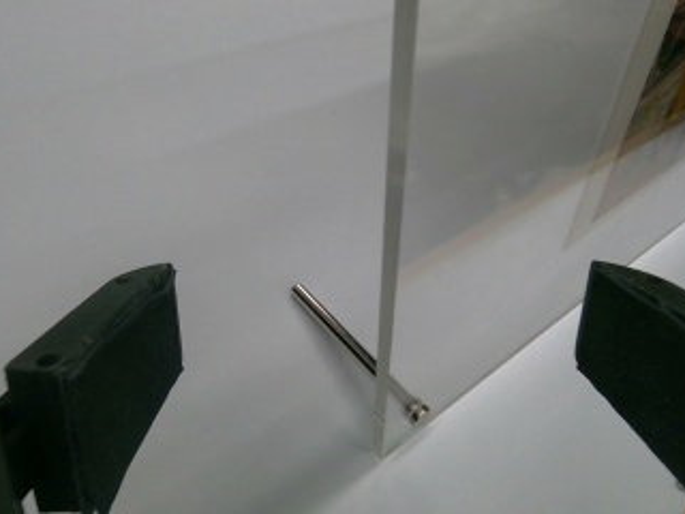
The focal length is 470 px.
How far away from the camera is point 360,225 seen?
21.5 cm

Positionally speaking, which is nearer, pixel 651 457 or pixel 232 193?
pixel 651 457

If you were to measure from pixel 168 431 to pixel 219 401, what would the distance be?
0.060 ft

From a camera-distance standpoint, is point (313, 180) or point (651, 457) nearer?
point (651, 457)

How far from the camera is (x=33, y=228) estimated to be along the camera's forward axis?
188 millimetres

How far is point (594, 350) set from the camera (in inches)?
3.73

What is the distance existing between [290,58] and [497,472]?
0.837 ft

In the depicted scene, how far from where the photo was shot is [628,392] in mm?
87

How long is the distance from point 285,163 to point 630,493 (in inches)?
7.57

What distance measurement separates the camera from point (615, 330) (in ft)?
0.291

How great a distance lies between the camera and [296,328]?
0.177 m

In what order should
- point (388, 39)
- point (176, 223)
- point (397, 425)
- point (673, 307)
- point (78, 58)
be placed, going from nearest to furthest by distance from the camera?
point (673, 307) → point (397, 425) → point (176, 223) → point (78, 58) → point (388, 39)

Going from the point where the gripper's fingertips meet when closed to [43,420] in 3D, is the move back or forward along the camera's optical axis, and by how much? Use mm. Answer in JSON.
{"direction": "back", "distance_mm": 53}

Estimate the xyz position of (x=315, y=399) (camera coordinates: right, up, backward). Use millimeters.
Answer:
(-9, -50, -162)

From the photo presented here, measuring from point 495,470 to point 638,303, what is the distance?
0.314ft

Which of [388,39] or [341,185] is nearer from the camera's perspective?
[341,185]

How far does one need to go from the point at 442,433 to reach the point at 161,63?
25.1 centimetres

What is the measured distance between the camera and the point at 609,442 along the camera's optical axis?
0.545 feet

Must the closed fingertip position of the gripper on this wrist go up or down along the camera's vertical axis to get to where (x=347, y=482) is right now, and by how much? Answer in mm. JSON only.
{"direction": "down", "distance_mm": 64}

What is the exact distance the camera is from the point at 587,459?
0.529ft

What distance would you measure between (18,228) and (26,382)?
160 mm

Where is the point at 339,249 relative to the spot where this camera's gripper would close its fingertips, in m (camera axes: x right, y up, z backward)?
(-0.007, 0.011, -0.090)

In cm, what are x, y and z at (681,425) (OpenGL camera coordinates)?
(5.4, -2.7, -7.6)

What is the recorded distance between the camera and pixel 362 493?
14.5 centimetres

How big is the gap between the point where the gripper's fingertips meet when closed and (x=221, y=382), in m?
0.076

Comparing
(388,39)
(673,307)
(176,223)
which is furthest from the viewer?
(388,39)

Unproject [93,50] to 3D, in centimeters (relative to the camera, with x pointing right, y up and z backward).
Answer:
(-14.8, 12.3, -26.9)
